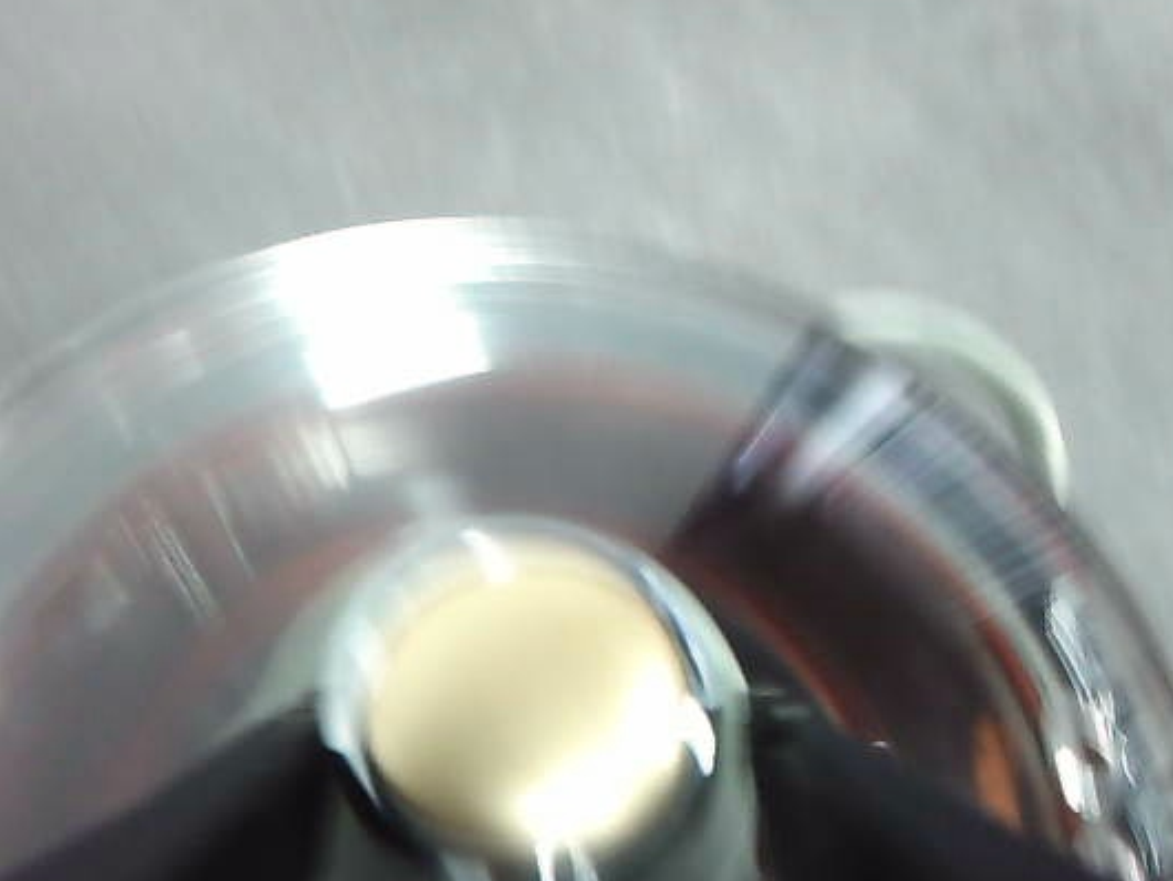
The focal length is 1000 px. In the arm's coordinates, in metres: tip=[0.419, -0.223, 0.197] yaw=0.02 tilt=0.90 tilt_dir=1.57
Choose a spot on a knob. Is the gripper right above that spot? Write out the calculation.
Knob: at (527, 711)
Spot straight below the gripper: (542, 715)
Offset right in the image ≈ -0.002 m
Offset up in the image ≈ -0.003 m
Image right, in the arm's axes = (cos(yaw), sin(yaw)) = (cos(0.02), sin(0.02)) = (1.000, 0.020)
Image up, in the arm's axes = (-sin(yaw), cos(yaw)) = (-0.020, 1.000)
Move = offset right × image right + offset up × image up = -0.002 × (1.000, 0.020) + (-0.003) × (-0.020, 1.000) = (-0.002, -0.003) m
New position = tip + move = (0.419, -0.223) + (-0.002, -0.003) = (0.417, -0.226) m
Length of the move = √((-0.002)² + (-0.003)²) = 0.004 m
Lined up (within 0.02 m)? 0.004 < 0.02, so yes
